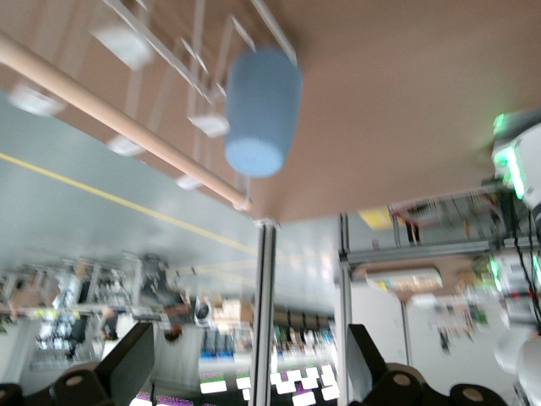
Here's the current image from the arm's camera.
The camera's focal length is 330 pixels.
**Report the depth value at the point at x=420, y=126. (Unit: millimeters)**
Estimated at 489 mm.

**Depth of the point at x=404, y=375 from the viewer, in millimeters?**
It's 105 mm away.

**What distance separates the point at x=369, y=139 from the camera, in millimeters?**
Its depth is about 530 mm.

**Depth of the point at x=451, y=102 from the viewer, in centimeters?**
43.8 cm or so.

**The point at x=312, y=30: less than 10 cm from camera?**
no

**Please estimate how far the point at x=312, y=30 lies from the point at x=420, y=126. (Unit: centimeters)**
It comes to 24.1 cm.

